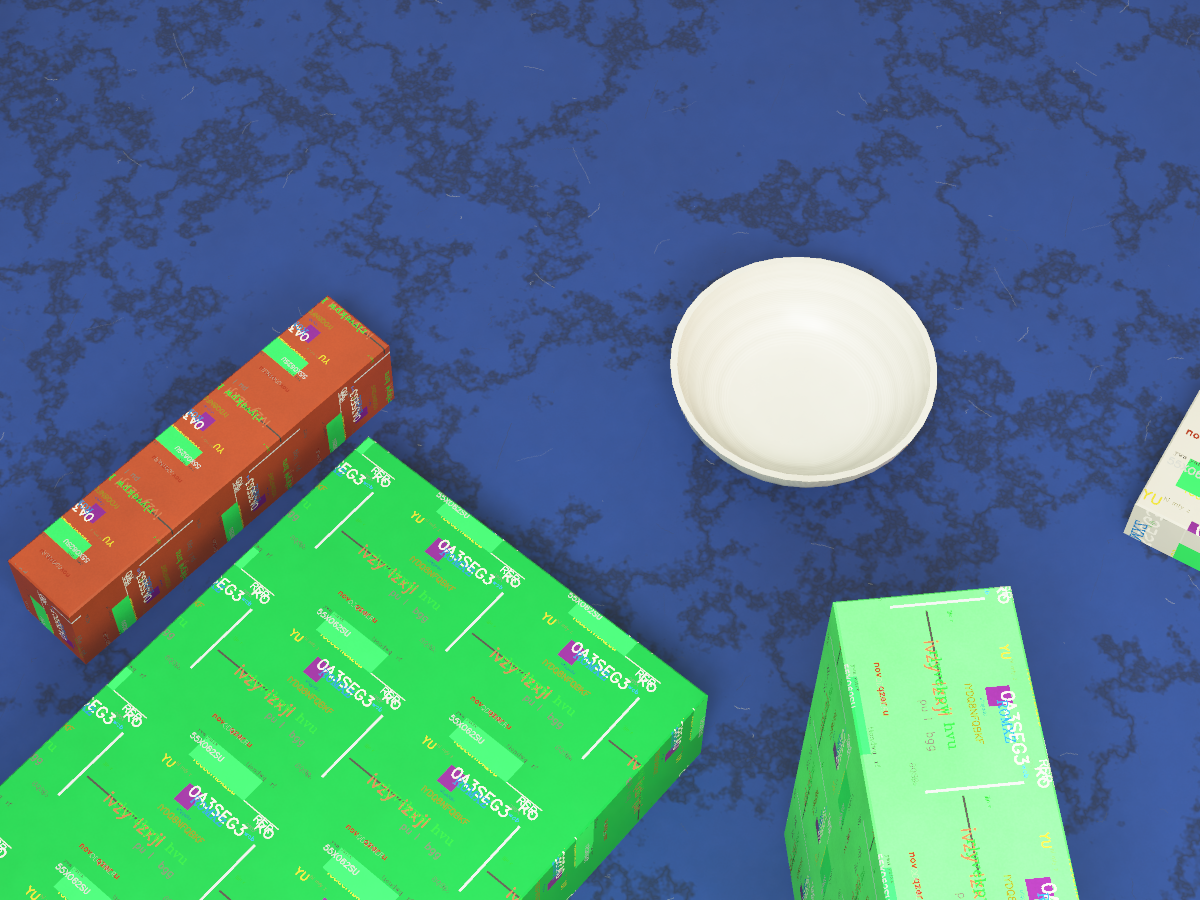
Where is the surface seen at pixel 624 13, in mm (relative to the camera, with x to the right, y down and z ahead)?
(12, -216, 1244)

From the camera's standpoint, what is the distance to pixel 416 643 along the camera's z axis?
1001 mm

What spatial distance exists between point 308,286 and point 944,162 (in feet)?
1.012

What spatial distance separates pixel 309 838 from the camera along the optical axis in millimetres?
957

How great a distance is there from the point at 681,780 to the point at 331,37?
0.426 metres

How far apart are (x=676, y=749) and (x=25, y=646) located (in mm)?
282

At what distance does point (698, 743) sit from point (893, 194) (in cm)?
30.7

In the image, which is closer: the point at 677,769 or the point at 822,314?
the point at 677,769

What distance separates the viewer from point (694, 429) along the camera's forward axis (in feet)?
3.555

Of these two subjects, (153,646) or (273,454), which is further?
(273,454)

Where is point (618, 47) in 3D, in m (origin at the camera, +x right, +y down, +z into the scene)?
(0.009, -0.198, 1.233)

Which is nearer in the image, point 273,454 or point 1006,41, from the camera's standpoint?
point 273,454

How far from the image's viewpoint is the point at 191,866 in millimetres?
951

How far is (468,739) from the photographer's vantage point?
98.0 centimetres

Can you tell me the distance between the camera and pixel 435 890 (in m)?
0.947

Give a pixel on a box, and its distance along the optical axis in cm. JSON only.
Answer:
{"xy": [204, 479], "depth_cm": 105.2}

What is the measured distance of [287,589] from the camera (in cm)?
101.2

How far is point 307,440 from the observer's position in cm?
108.5
